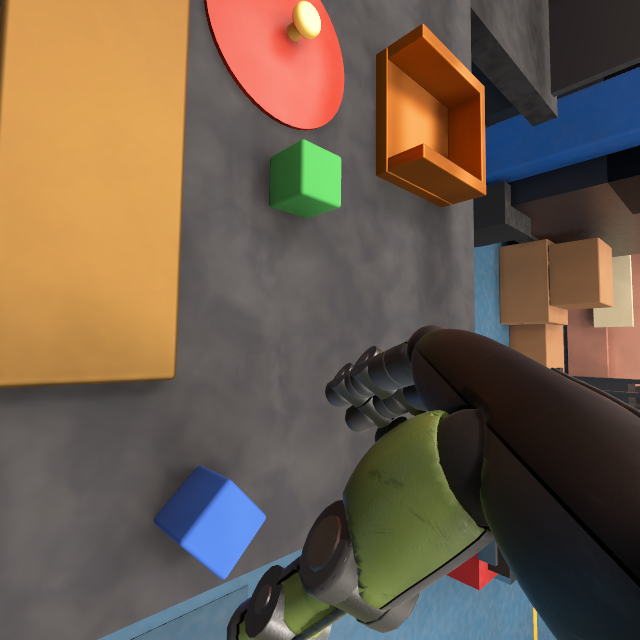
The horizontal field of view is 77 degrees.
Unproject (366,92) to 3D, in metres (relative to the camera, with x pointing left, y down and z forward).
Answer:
(-0.050, -0.245, 0.428)

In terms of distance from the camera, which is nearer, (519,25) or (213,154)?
(213,154)

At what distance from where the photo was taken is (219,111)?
30.3 cm

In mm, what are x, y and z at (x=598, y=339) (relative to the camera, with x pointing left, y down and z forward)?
(-2473, 173, 3528)

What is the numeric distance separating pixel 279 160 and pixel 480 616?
9.960 ft

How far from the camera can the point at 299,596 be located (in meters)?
0.104

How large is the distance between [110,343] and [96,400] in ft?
0.122

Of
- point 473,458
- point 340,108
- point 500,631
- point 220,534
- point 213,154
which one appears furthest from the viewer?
point 500,631

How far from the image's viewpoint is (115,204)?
0.235m

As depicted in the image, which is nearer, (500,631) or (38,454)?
(38,454)

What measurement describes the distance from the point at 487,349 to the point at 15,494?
0.245 m

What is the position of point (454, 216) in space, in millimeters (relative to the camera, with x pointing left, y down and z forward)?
(-186, -143, 551)

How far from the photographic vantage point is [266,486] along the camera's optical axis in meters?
0.318

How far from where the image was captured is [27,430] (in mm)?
214

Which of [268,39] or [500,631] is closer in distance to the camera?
[268,39]

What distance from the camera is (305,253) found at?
0.358 meters

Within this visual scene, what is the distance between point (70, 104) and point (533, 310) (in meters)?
2.875

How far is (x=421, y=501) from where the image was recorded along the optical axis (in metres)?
0.081

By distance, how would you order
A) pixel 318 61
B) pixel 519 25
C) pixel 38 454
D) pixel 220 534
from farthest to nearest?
pixel 519 25 > pixel 318 61 > pixel 220 534 > pixel 38 454

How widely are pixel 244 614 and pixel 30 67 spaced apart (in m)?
0.272

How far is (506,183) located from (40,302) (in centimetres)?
227.7

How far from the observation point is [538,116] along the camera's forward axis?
103.5 cm

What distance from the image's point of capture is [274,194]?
0.325 meters
